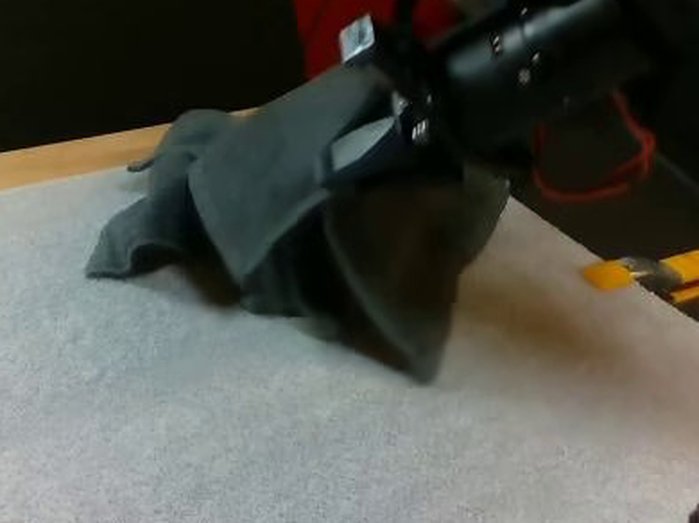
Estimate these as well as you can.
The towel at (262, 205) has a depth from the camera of 689 mm.
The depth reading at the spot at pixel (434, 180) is 634 mm.
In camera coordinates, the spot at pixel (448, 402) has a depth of 672 mm.
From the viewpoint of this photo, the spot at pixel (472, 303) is 771 mm away.
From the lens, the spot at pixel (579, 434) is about 666 mm away.
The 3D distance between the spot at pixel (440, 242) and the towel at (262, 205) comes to 121 mm.
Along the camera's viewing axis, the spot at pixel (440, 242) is 720 mm out.
